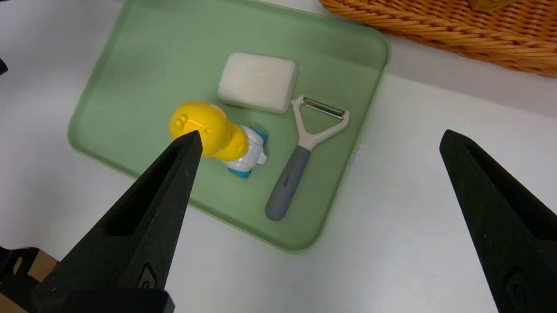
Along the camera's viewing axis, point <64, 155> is 45.4 centimeters out.
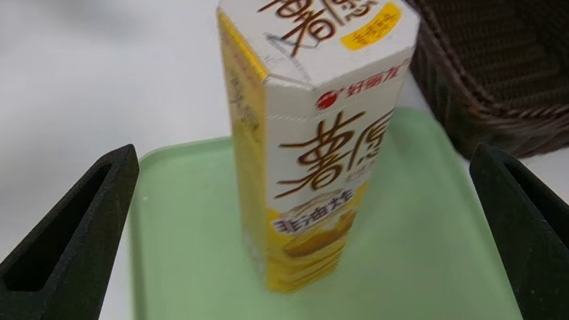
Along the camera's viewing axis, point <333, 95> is 14.1 centimeters out.
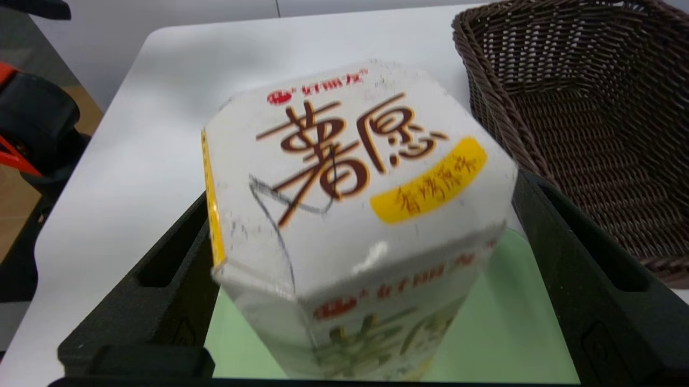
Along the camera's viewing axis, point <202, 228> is 9.0 centimeters out.
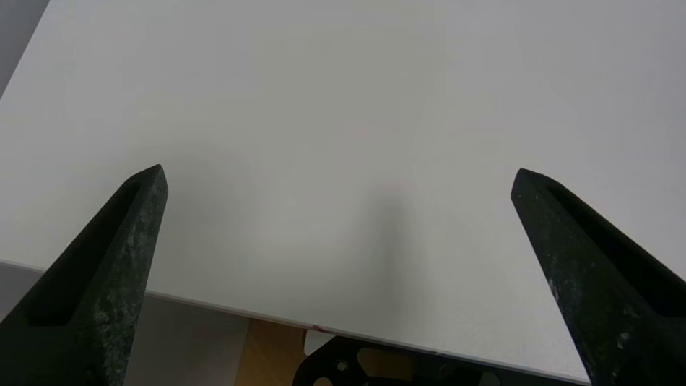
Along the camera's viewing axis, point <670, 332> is 7.5 centimeters out.
